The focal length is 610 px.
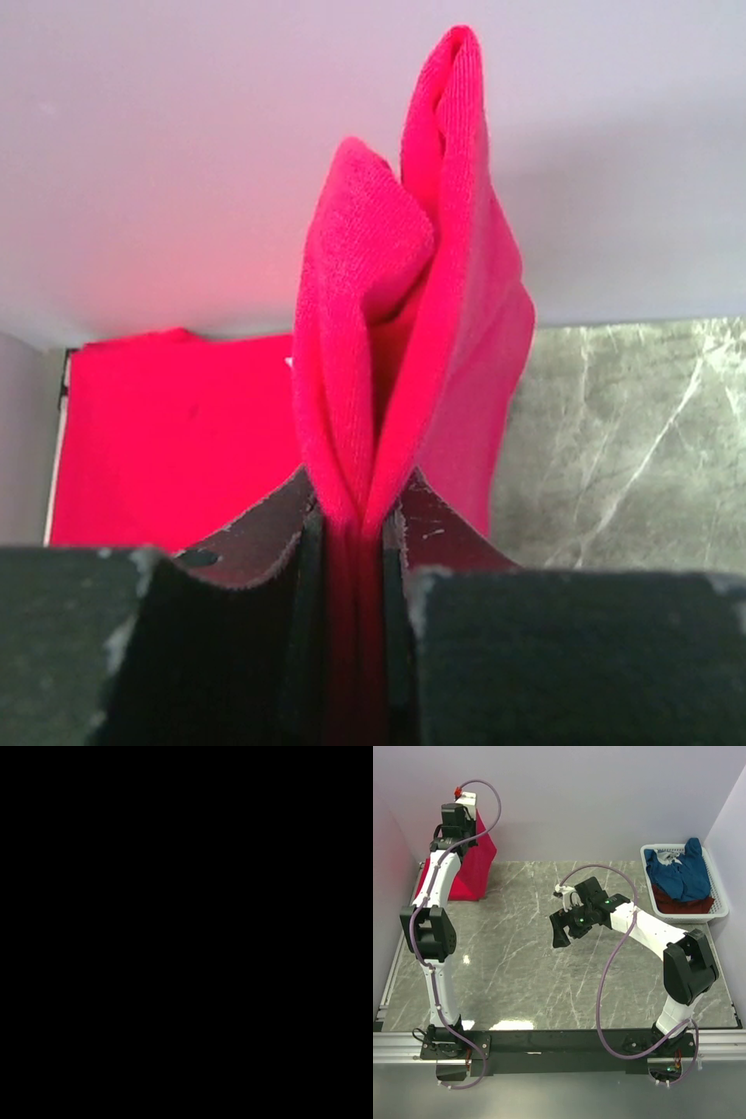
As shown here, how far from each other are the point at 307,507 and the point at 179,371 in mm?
335

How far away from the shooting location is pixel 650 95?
0.661ft

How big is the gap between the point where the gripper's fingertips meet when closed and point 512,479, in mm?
239

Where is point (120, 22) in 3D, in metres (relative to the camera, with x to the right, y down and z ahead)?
(-0.075, -0.103, 0.181)

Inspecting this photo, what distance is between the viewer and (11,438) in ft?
1.43

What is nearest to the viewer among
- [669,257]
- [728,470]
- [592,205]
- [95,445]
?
[592,205]

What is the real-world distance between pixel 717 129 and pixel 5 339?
0.45 m

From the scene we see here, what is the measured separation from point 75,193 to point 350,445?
23.4 centimetres

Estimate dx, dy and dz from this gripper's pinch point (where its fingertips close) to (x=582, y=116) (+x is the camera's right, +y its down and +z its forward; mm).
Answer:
(75, -110, 63)

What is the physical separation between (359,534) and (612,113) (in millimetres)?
190

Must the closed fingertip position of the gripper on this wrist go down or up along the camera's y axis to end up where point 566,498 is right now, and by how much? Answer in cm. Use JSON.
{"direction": "down", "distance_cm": 5.6}

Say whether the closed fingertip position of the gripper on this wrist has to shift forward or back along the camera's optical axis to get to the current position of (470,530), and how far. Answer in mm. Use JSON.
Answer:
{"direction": "back", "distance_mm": 61}

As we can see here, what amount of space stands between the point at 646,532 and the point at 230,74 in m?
0.32

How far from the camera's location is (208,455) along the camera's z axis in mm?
390

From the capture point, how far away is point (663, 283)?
33.9cm

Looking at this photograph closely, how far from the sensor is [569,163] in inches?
9.43

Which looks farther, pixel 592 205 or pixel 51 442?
pixel 51 442

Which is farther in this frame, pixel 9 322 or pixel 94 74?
pixel 9 322

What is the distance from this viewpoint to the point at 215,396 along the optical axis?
40.0cm

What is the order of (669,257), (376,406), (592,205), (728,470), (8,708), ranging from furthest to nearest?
(728,470)
(669,257)
(592,205)
(376,406)
(8,708)

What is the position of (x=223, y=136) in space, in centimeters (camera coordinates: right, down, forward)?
(-5.6, -8.9, 22.9)

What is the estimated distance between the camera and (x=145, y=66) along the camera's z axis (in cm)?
19.6

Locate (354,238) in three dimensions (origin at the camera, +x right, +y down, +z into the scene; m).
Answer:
(-0.003, -0.023, 0.102)

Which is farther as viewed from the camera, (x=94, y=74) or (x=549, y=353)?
(x=549, y=353)

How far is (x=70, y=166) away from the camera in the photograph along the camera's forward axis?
0.823 ft

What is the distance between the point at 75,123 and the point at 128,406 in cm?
22.4

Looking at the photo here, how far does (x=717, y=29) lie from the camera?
17.5 cm
